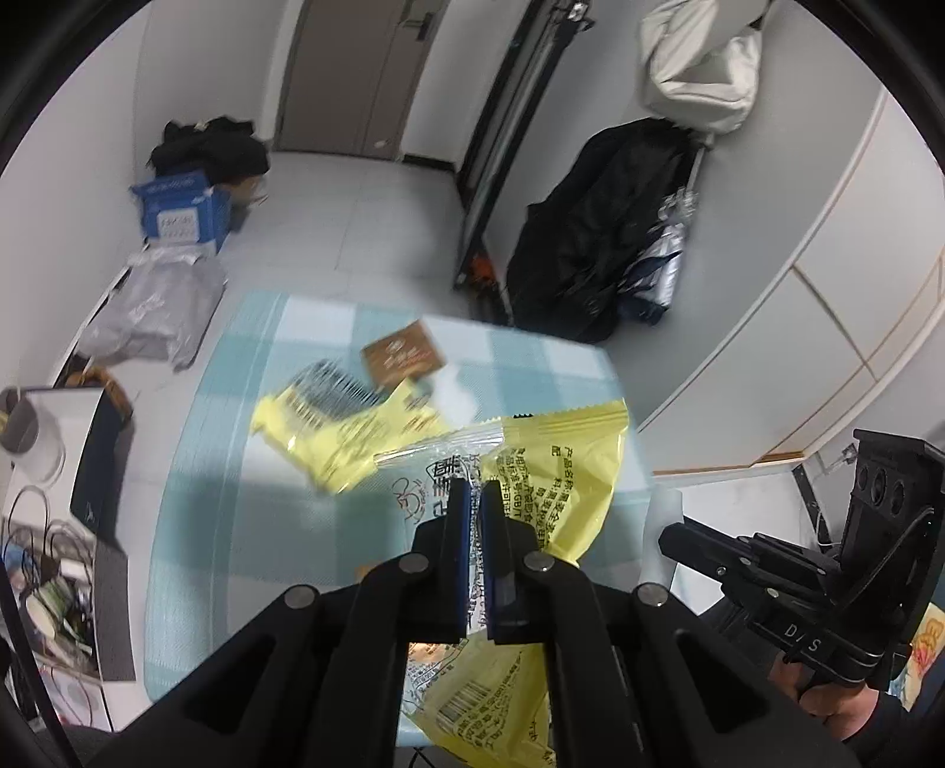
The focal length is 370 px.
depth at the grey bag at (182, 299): 64 centimeters
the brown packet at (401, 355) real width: 6 centimeters
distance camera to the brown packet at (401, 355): 32 centimeters
